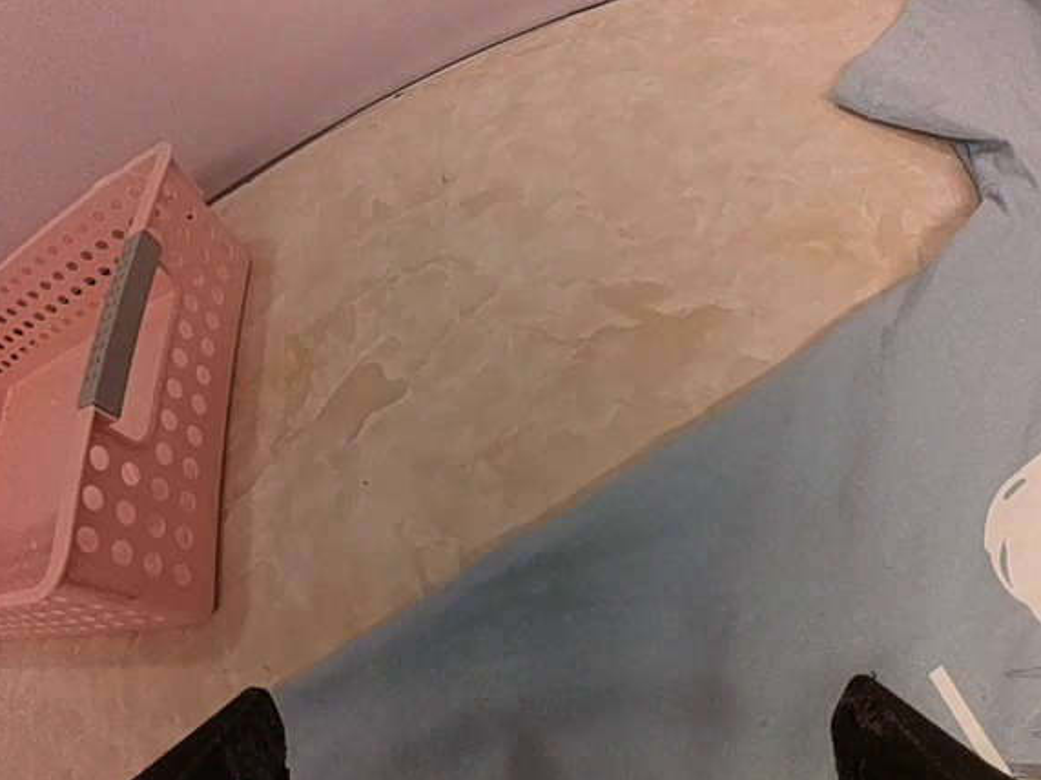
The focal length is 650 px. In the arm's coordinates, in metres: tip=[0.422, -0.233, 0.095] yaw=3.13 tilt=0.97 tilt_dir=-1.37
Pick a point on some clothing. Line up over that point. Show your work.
Clothing: at (894, 514)
Going straight down, the gripper lands at: (645, 718)
Error right in the image ≈ 0.077 m
Error up in the image ≈ 0.049 m
Image right, in the arm's axes = (cos(yaw), sin(yaw)) = (cos(3.13), sin(3.13)) = (-1.000, 0.012)
Image up, in the arm's axes = (-sin(yaw), cos(yaw)) = (-0.012, -1.000)
Move = error right * image right + error up * image up = 0.077 * (-1.000, 0.012) + 0.049 * (-0.012, -1.000) = (-0.078, -0.048) m
New position = tip + move = (0.422, -0.233) + (-0.078, -0.048) = (0.344, -0.281) m
Length of the move = sqrt((-0.078)^2 + (-0.048)^2) = 0.092 m
Lined up before moving (within 0.02 m)? 0.092 >= 0.02, so no
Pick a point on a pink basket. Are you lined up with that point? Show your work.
Pink basket: at (103, 332)
Going straight down, the gripper lands at: (645, 718)
Error right in the image ≈ -0.165 m
Error up in the image ≈ 0.116 m
Image right, in the arm's axes = (cos(yaw), sin(yaw)) = (cos(3.13), sin(3.13)) = (-1.000, 0.012)
Image up, in the arm's axes = (-sin(yaw), cos(yaw)) = (-0.012, -1.000)
Move = error right * image right + error up * image up = -0.165 * (-1.000, 0.012) + 0.116 * (-0.012, -1.000) = (0.164, -0.118) m
New position = tip + move = (0.422, -0.233) + (0.164, -0.118) = (0.586, -0.351) m
Length of the move = sqrt(0.164^2 + (-0.118)^2) = 0.202 m
Lined up (within 0.02 m)? 0.202 >= 0.02, so no
